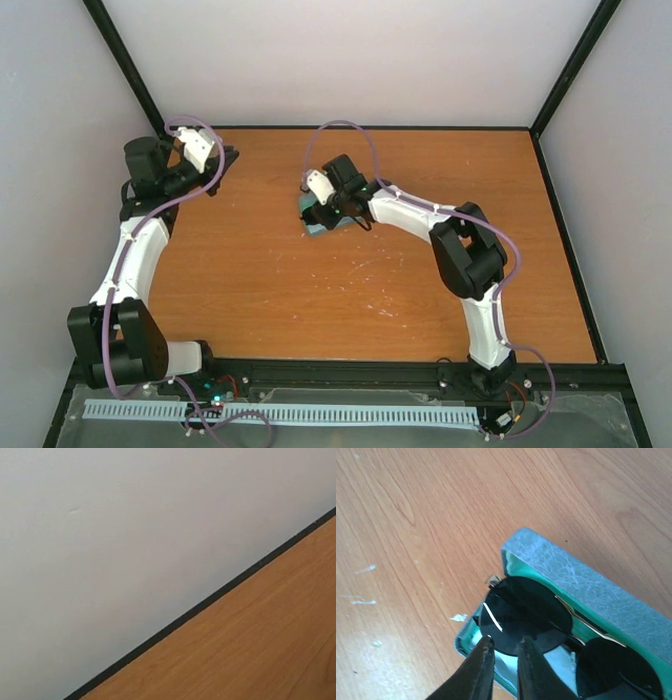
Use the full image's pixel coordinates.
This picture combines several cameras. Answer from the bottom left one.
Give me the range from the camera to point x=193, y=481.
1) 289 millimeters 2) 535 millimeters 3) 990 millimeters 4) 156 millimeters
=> 2
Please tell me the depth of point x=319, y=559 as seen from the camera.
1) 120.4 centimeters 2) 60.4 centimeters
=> 2
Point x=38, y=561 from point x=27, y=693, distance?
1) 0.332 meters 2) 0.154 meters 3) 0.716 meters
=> 2
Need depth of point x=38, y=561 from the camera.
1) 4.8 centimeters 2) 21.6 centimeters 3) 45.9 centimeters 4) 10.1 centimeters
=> 3
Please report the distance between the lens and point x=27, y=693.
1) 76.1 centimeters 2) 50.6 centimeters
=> 2
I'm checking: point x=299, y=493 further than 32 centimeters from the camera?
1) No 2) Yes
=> 2
